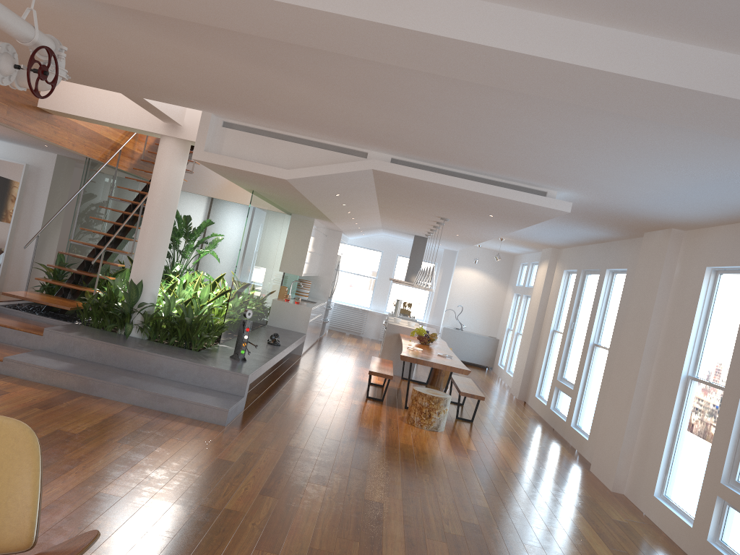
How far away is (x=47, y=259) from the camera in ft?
34.9

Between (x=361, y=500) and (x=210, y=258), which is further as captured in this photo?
(x=210, y=258)

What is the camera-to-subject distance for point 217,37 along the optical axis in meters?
3.54

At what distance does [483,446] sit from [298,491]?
317cm

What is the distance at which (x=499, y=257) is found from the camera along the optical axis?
11.5 m

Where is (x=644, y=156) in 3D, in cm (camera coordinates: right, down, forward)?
(171, -76, 400)

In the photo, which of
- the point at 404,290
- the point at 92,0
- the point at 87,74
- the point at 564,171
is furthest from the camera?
the point at 404,290

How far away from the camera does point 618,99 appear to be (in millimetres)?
2856

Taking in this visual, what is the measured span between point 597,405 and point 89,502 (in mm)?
5912

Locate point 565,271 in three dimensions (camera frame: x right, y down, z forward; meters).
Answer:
(3.20, -0.10, 10.51)

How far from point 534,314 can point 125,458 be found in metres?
8.30

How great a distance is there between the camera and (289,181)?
19.4 ft

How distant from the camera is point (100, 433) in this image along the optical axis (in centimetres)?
482

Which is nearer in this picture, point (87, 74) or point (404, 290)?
point (87, 74)

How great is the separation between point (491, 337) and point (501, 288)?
1.18m

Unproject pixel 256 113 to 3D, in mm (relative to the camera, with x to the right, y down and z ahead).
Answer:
(-953, -1370, 5363)

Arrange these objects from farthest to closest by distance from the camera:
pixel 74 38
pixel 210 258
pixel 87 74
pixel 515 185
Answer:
pixel 210 258 → pixel 515 185 → pixel 87 74 → pixel 74 38

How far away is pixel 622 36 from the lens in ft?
8.41

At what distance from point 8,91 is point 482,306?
11.0 metres

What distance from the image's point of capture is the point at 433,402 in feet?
23.9

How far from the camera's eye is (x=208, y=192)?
442 inches

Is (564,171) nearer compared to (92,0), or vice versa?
(92,0)

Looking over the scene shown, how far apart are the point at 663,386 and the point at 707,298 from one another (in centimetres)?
93
